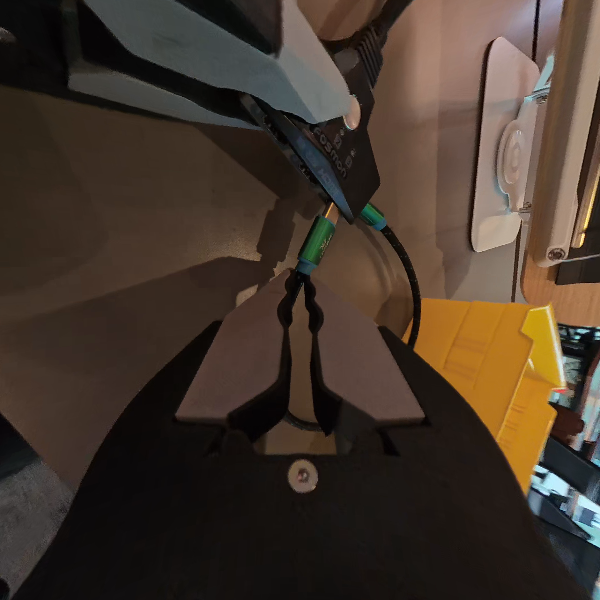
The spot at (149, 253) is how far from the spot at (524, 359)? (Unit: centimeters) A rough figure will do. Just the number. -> 25
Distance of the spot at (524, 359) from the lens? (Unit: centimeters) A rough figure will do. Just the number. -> 18
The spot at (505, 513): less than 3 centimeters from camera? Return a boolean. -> False
